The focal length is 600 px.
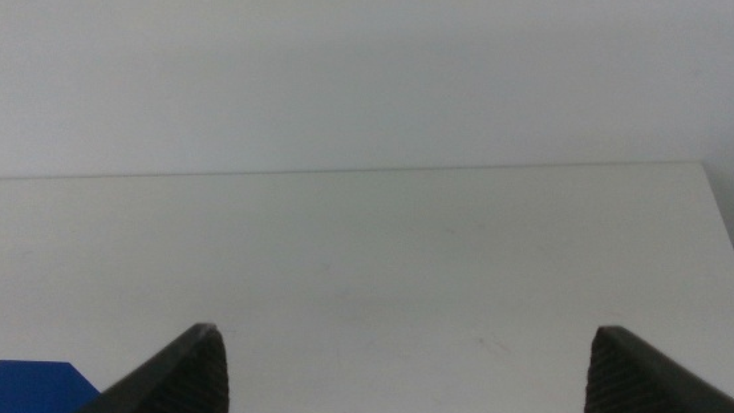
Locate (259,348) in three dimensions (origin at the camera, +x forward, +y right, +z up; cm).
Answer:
(54.4, -9.7, -12.8)

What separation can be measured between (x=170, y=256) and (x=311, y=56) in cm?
25.3

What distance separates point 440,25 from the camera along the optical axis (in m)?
0.55

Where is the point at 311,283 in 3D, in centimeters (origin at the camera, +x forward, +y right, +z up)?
(58.5, -5.4, -7.5)

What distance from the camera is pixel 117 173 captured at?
72.9cm

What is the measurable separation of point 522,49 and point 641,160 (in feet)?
0.62

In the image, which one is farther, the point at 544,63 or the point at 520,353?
the point at 544,63

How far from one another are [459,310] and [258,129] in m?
0.29

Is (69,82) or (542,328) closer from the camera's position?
(542,328)

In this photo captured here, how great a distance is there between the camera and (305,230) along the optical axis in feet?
2.07

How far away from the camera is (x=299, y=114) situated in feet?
2.08

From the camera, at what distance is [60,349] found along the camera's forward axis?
568mm

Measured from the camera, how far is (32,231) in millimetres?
674

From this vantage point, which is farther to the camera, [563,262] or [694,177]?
[694,177]

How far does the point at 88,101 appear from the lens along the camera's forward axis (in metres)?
0.66

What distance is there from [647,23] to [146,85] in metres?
0.49

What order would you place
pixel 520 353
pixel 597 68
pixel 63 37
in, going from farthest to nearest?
pixel 63 37, pixel 597 68, pixel 520 353

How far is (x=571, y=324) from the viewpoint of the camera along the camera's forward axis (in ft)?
1.69

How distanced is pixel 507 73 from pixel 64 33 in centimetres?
43.6

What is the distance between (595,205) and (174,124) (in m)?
0.45

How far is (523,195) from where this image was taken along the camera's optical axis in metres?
0.62

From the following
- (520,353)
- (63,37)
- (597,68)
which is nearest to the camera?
(520,353)

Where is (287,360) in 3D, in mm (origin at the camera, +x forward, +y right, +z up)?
(532, -70, -136)
